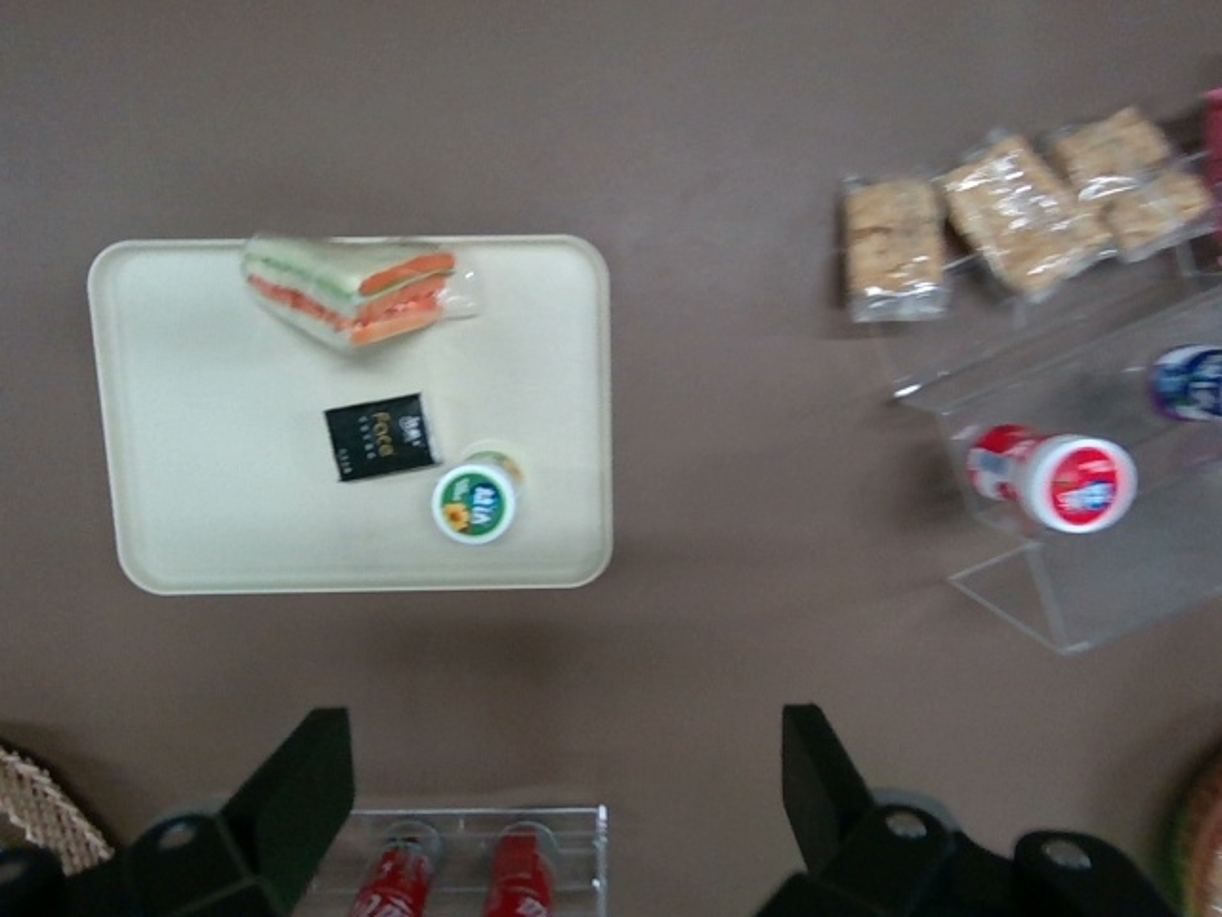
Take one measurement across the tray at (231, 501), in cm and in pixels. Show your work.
Physical size ≈ 38.5 cm
Edges: (104, 418), (608, 410)
Size in pixels = √((608 − 104)² + (418 − 410)²) = 504 px
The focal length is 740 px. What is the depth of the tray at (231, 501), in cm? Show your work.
Distance from the camera = focal length × physical size ÷ size in pixels = 740 × 38.5 ÷ 504 = 56.5 cm
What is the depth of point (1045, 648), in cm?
60.5
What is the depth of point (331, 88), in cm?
52.8
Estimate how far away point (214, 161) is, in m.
0.533
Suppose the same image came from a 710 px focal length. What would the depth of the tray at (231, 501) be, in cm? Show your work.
Distance from the camera = focal length × physical size ÷ size in pixels = 710 × 38.5 ÷ 504 = 54.2 cm
